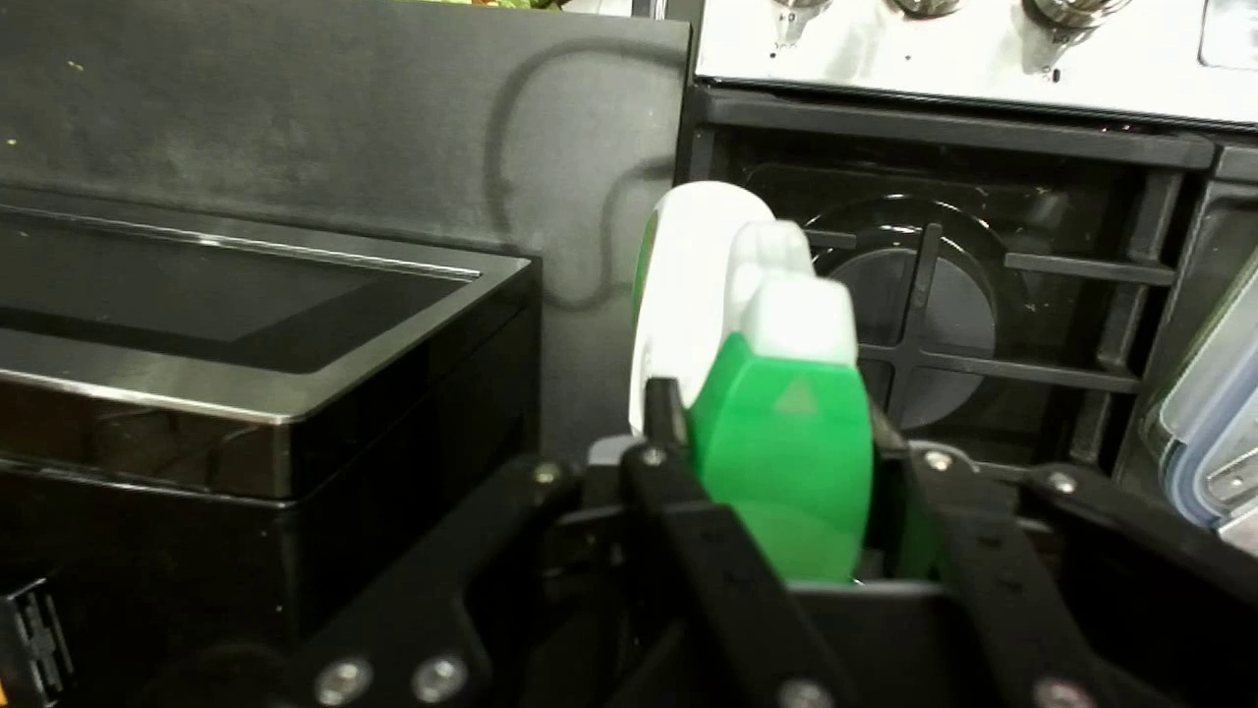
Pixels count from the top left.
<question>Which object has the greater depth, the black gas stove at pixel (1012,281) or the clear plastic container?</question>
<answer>The black gas stove</answer>
